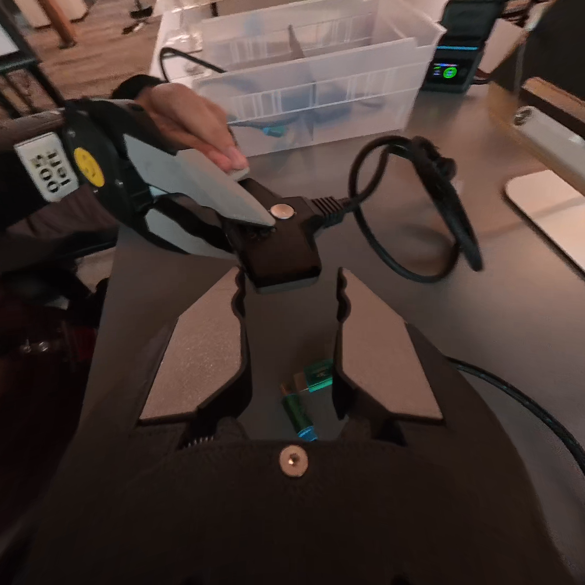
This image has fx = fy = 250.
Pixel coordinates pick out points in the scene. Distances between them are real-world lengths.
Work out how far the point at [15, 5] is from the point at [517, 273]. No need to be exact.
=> approximately 661 cm
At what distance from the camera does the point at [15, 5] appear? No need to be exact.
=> approximately 346 cm
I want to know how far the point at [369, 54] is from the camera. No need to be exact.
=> approximately 27 cm
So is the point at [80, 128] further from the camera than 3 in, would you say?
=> yes
